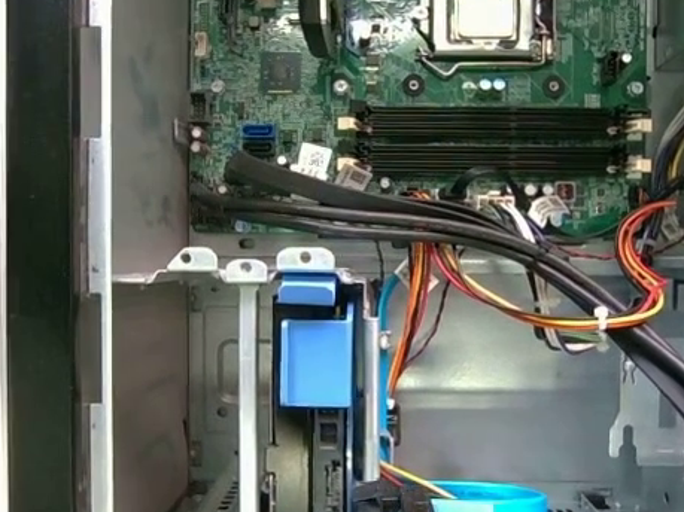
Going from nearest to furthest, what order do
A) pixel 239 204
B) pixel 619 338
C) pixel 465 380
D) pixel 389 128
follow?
pixel 619 338 < pixel 239 204 < pixel 389 128 < pixel 465 380

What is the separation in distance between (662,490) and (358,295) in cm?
21.8

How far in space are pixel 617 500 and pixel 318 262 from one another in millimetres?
256

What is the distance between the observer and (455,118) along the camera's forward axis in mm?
311

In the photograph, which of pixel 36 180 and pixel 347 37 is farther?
pixel 347 37

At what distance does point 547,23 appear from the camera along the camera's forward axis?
12.33 inches

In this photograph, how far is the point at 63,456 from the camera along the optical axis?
0.164 meters

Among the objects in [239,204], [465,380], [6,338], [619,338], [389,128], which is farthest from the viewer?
[465,380]

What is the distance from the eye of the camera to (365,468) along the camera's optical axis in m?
0.187

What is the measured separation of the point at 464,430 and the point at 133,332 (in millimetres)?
189

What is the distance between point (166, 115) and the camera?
29.1 centimetres

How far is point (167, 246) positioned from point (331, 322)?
140 millimetres

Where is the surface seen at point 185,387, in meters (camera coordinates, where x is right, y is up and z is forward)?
(-0.086, -0.073, 0.324)

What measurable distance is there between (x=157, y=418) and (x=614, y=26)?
31.0cm

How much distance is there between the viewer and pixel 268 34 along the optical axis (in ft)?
1.056

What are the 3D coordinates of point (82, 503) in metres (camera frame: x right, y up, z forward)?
(-0.074, -0.071, 0.166)

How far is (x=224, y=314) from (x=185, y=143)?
0.096 metres

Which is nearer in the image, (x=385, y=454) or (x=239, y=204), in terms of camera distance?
(x=385, y=454)

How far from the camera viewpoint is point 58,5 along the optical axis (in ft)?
0.542

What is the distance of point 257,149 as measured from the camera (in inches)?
12.47

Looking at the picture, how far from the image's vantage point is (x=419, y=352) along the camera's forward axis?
0.327 m

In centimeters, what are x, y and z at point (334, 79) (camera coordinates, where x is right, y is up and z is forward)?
(-0.4, 9.5, 32.0)

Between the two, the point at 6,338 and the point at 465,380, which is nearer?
the point at 6,338
